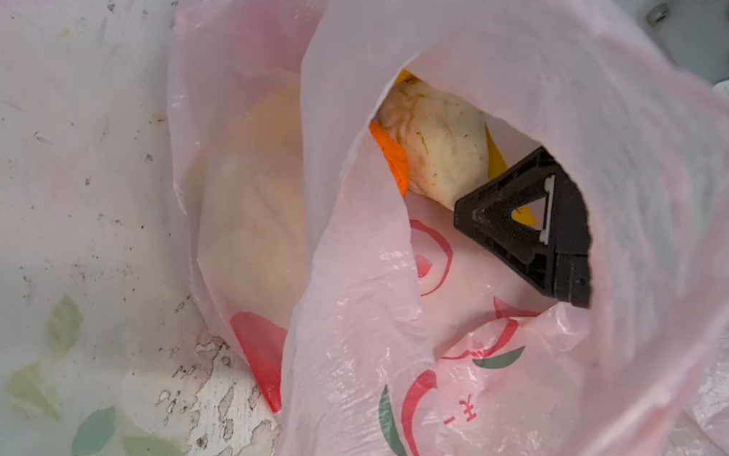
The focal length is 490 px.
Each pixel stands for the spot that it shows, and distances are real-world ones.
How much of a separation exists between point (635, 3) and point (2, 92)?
316 millimetres

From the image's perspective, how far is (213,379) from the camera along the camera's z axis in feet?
0.815

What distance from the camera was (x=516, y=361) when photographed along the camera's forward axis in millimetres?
269

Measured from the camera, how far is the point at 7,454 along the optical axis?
20.0 centimetres

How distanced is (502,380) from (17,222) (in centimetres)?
27.5

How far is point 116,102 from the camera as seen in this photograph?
298mm

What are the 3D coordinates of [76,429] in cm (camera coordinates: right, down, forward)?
(-14.3, 9.3, 21.5)

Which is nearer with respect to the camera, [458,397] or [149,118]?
[458,397]

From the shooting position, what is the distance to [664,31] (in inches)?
8.20

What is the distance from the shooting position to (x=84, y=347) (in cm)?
23.2

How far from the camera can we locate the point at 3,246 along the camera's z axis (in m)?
0.239

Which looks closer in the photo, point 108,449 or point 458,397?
point 108,449

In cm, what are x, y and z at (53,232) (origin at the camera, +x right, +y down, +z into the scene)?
(-17.2, 0.3, 25.1)

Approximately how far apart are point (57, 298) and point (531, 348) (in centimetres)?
25.6

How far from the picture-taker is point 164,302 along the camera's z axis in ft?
0.842

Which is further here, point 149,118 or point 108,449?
point 149,118

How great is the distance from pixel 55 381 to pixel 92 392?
18 mm
